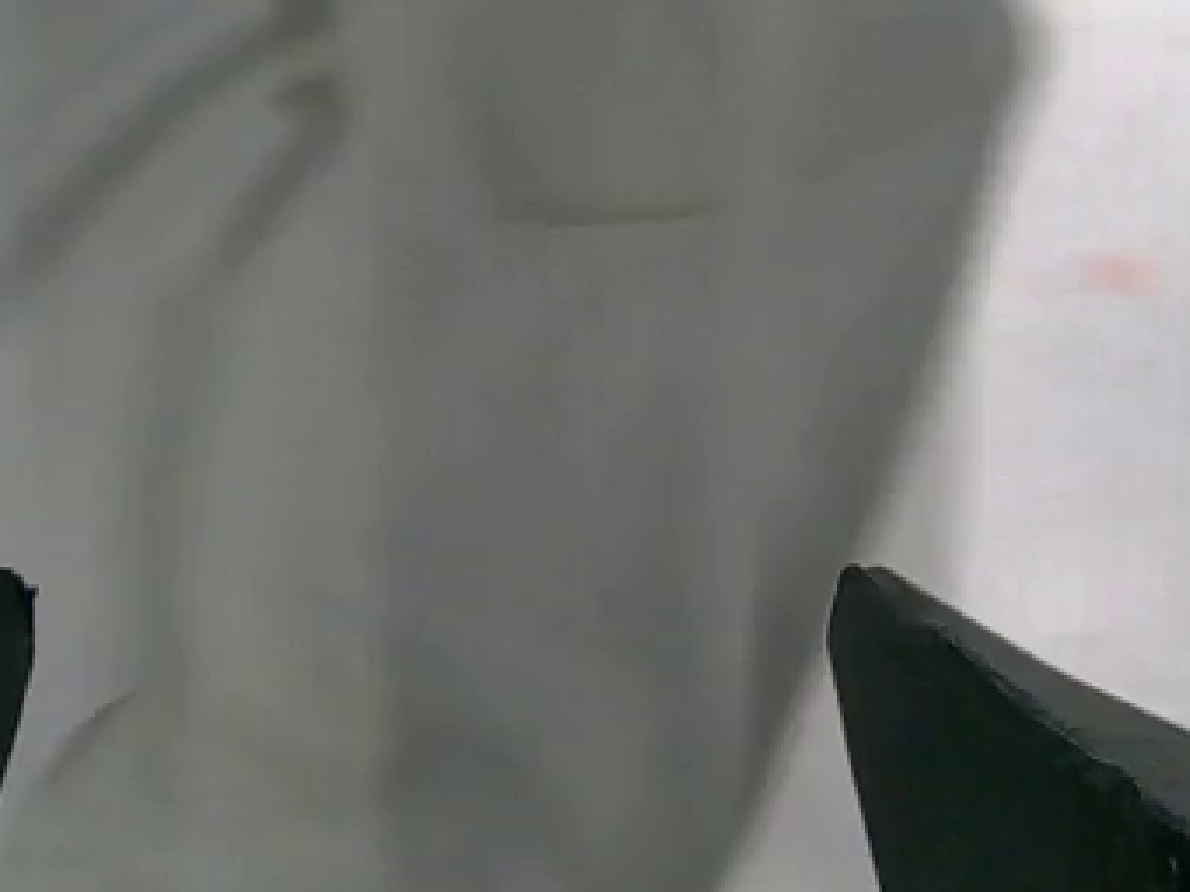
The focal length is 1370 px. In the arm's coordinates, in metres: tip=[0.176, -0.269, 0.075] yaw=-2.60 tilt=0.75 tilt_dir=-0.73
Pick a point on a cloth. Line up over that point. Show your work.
Cloth: at (386, 215)
Going straight down, the gripper lands at: (562, 469)
Error right in the image ≈ -0.028 m
Error up in the image ≈ 0.039 m
Image right, in the arm's axes = (cos(yaw), sin(yaw)) = (cos(-2.60), sin(-2.60)) = (-0.857, -0.516)
Image up, in the arm's axes = (-sin(yaw), cos(yaw)) = (0.516, -0.857)
Move = error right × image right + error up × image up = -0.028 × (-0.857, -0.516) + 0.039 × (0.516, -0.857) = (0.044, -0.019) m
Goal = tip + move = (0.176, -0.269) + (0.044, -0.019) = (0.220, -0.288) m
Length of the move = √(0.044² + (-0.019)²) = 0.048 m
Lined up to begin with (within 0.02 m)? 0.048 ≥ 0.02, so no
